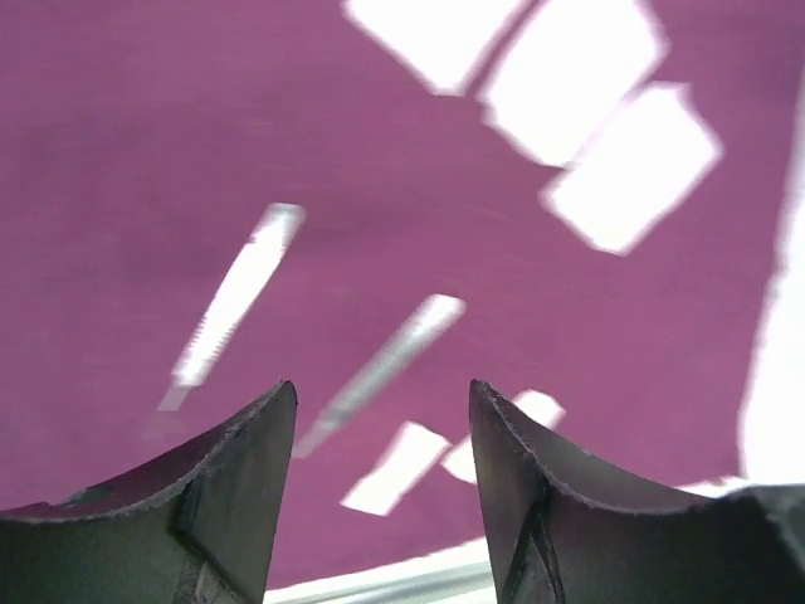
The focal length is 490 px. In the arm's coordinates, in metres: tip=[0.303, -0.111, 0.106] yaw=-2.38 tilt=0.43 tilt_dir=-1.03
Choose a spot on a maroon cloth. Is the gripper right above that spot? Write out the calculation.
Maroon cloth: at (157, 120)
Spot straight below the gripper: (371, 276)
Offset right in the image ~ -0.083 m
Offset up in the image ~ 0.071 m
Image right, in the arm's axes = (cos(yaw), sin(yaw)) = (cos(-2.38), sin(-2.38)) = (-0.724, -0.690)
Image up, in the arm's axes = (-sin(yaw), cos(yaw)) = (0.690, -0.724)
Move = offset right * image right + offset up * image up = -0.083 * (-0.724, -0.690) + 0.071 * (0.690, -0.724) = (0.109, 0.006) m
Target = tip + move = (0.303, -0.111) + (0.109, 0.006) = (0.412, -0.105) m
Distance to move = sqrt(0.109**2 + 0.006**2) = 0.109 m
Lined up (within 0.02 m)? 0.109 >= 0.02, so no
